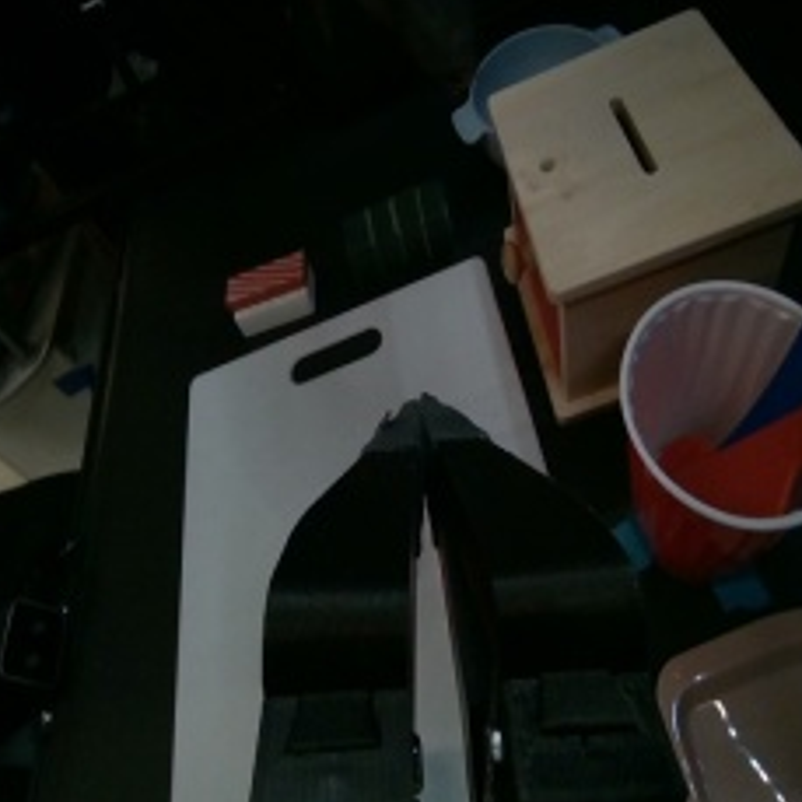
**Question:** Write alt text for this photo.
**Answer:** A black gripper reaches over a white cutting board on a dark surface, with a wooden box and a red cup to the right.

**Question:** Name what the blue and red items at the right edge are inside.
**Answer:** A red cup with a white interior.

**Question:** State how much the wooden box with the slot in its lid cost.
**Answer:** Can't tell from the photo.

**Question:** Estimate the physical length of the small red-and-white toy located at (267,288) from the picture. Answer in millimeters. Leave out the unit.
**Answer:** 73

